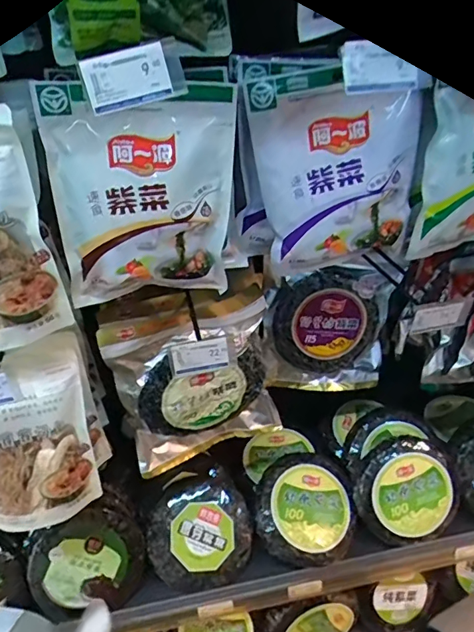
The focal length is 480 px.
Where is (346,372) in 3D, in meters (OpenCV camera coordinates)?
(0.233, 0.120, 1.029)

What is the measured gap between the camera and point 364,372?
1.05 meters

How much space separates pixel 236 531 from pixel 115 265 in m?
0.64

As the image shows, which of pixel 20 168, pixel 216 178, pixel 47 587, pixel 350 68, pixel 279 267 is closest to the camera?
pixel 350 68

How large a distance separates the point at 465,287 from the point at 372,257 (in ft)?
0.70

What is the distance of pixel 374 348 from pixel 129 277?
0.64 m

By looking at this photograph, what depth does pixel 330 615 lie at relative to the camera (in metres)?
1.08

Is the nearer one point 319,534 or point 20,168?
point 20,168

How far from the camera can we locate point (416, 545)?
3.241 feet

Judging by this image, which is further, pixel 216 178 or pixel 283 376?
pixel 283 376

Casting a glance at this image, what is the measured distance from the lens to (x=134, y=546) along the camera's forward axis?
0.94 metres

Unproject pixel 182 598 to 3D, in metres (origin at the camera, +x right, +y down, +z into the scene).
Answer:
(-0.105, 0.543, 0.932)

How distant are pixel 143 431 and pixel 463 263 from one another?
2.100ft

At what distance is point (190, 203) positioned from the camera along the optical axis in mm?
560

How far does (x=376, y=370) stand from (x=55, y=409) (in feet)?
2.28

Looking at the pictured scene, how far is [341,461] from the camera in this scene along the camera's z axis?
3.468 feet

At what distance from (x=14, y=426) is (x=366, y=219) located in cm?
53.8

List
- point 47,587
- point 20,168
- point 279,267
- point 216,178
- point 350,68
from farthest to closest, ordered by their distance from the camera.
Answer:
point 47,587, point 279,267, point 216,178, point 20,168, point 350,68

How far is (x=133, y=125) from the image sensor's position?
515 millimetres

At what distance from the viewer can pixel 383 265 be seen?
2.628ft

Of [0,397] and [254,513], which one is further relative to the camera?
[254,513]

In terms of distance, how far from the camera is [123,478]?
103.9 centimetres

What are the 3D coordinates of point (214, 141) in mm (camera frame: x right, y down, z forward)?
(-25, -193, 538)
